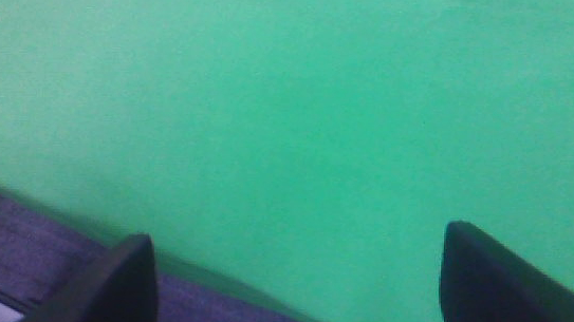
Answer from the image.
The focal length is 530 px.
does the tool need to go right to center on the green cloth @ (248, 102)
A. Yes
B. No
B

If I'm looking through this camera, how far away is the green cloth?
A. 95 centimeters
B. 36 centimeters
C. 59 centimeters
B

